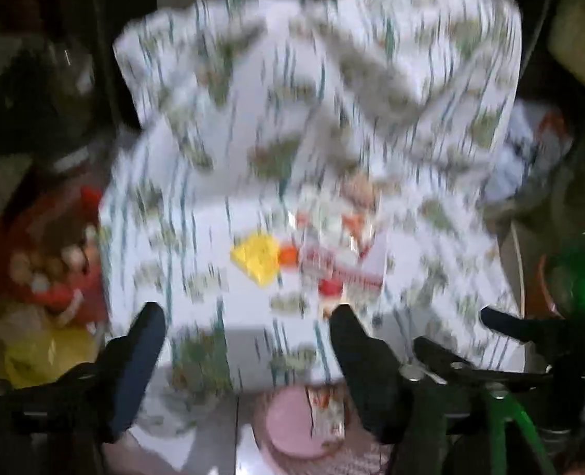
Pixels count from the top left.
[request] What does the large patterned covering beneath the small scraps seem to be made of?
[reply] It seems to be made of fabric.
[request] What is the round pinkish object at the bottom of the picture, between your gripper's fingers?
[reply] A pinkish bowl or tub
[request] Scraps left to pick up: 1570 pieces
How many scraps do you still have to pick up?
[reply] 1570 pieces
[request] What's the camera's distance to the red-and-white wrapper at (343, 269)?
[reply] 39.9 centimetres
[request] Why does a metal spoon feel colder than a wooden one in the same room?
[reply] Metal conducts heat away from your hand faster than wood does.
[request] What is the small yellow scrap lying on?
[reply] The patterned cloth
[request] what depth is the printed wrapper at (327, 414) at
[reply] 58.3 centimetres
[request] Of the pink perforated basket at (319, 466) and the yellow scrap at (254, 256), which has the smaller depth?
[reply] the yellow scrap
